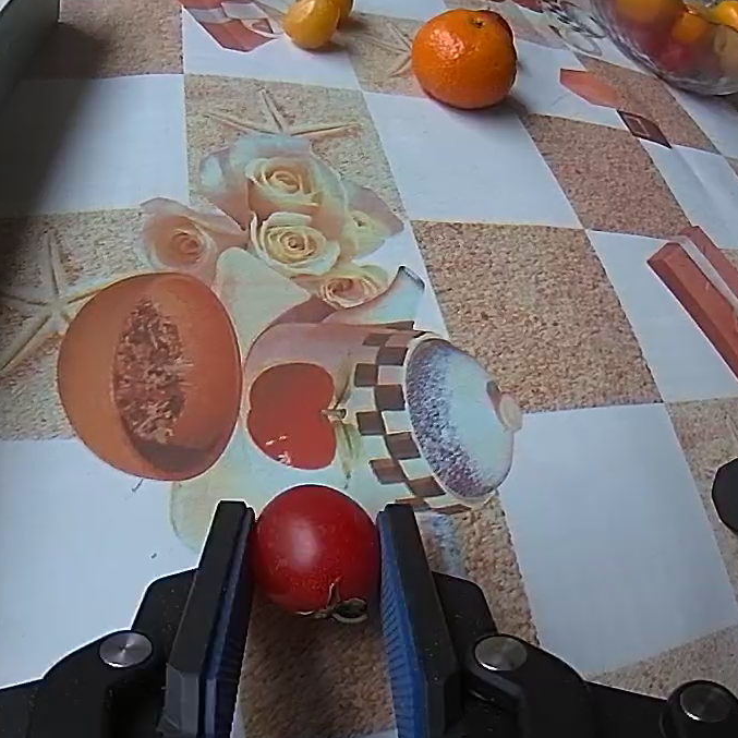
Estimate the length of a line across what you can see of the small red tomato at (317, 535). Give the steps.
Physical span: about 2.3 cm
Endpoints: (308, 614), (324, 487)
Apparent span = sqrt((324 - 308)^2 + (614 - 487)^2) = 128 px
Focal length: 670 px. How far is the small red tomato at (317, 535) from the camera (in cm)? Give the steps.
Depth = focal length * physical span / apparent span = 670 * 2.3 / 128 = 12.0 cm
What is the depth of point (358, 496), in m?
0.141
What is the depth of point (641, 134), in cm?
26.7
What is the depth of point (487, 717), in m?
0.073
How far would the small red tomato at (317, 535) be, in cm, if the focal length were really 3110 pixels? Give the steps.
Depth = focal length * physical span / apparent span = 3110 * 2.3 / 128 = 55.9 cm
